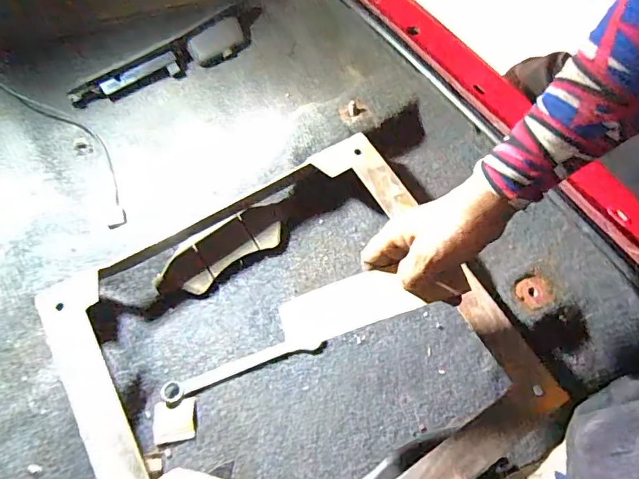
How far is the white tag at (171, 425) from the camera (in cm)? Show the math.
Edges: (162, 401), (162, 446)
Actual size ≈ 4.7 cm
Size in pixels = 446 - 401 = 45 px
Focal length ≈ 460 px
Distance from the camera = focal length · actual size / size in pixels = 460 · 4.7 / 45 = 48.0 cm
